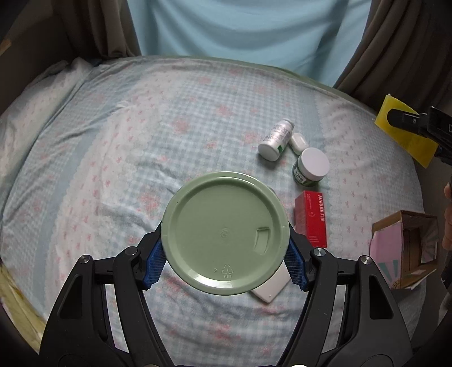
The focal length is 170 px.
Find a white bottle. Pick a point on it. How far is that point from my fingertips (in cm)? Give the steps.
Where the fingertips would meet: pixel (226, 218), depth ~ 13.1 cm
White bottle: pixel (275, 140), depth ~ 34.5 cm
Forward = object depth - fingertip depth = 34.5 - 13.1 = 21.4 cm
Right of the fingertips ~ 10.1 cm
Down from the fingertips ~ -10.2 cm
Straight-line distance = sqrt(forward**2 + right**2 + down**2) = sqrt(21.4**2 + 10.1**2 + (-10.2)**2) = 25.8 cm
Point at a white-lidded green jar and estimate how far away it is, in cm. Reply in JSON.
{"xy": [311, 168], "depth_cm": 31.2}
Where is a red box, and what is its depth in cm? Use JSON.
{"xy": [312, 217], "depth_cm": 25.9}
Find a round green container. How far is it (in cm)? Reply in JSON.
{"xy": [226, 233], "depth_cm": 8.5}
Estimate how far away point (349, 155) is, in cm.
40.2
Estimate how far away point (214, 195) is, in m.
0.092
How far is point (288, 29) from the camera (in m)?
0.580
